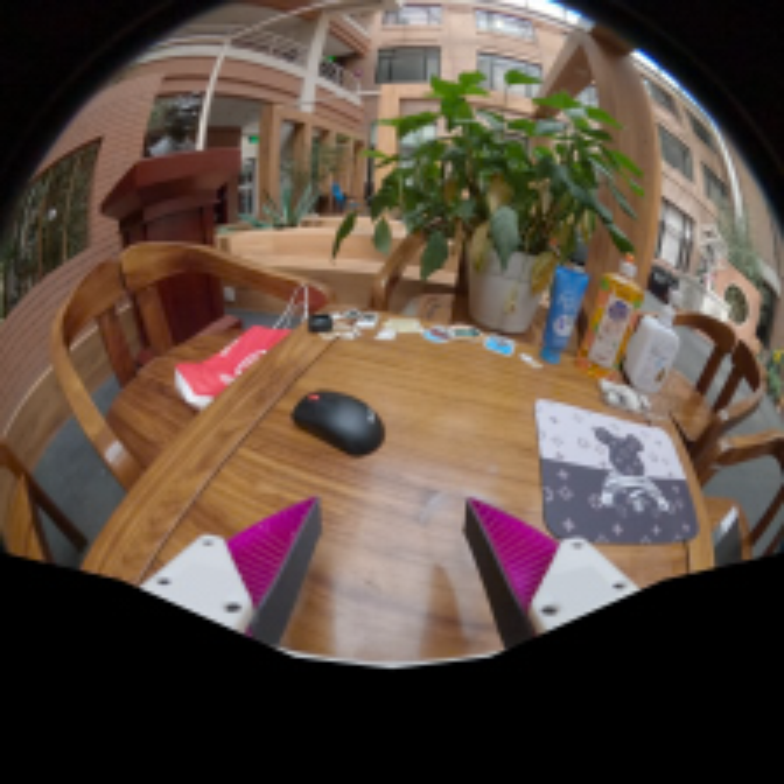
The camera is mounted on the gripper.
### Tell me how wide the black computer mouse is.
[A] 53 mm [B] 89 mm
A

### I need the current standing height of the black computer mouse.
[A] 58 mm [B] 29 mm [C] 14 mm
B

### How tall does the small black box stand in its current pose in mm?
19 mm

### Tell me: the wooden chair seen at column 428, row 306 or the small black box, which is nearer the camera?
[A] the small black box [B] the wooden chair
A

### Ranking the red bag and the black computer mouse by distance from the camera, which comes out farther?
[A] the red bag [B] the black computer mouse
A

